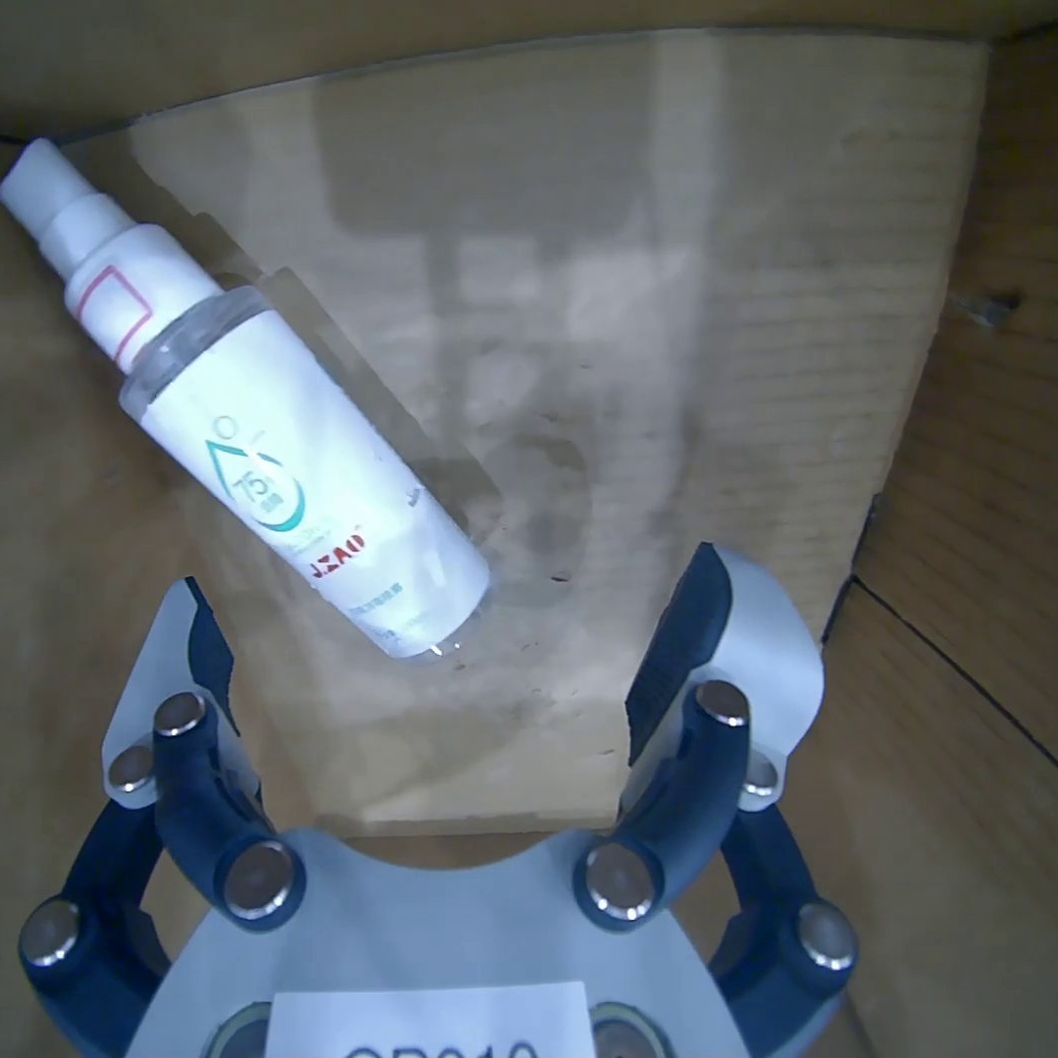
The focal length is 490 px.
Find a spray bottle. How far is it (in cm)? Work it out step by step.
Position in the image: (224, 387)
Edge pixels: (11, 169), (465, 624)
Apparent size = sqrt((465 - 11)^2 + (624 - 169)^2) = 643 px
True size ≈ 14.2 cm
Depth = focal length * true size / apparent size = 490 * 14.2 / 643 = 10.8 cm
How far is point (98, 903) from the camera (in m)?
0.07
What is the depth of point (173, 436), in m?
0.10
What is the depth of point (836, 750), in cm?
18.3
